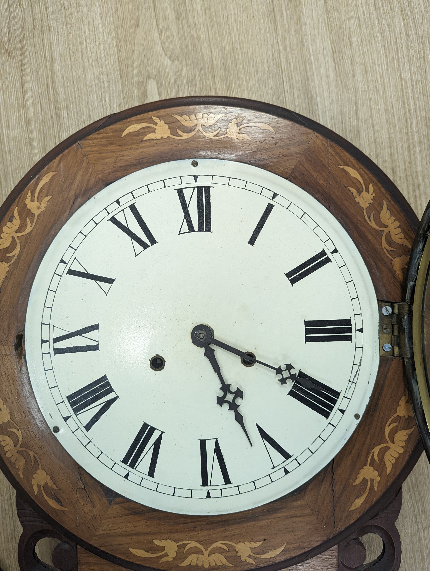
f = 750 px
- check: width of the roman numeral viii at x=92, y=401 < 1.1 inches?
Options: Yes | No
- No
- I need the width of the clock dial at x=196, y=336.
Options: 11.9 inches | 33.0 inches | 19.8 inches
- 11.9 inches
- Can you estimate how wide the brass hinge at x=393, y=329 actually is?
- 0.9 inches.
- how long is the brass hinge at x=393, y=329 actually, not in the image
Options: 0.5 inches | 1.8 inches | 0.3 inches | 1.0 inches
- 1.8 inches
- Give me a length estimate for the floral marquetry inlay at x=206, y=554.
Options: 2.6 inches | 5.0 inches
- 5.0 inches
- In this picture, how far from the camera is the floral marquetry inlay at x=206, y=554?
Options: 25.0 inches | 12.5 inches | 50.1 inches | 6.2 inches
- 25.0 inches
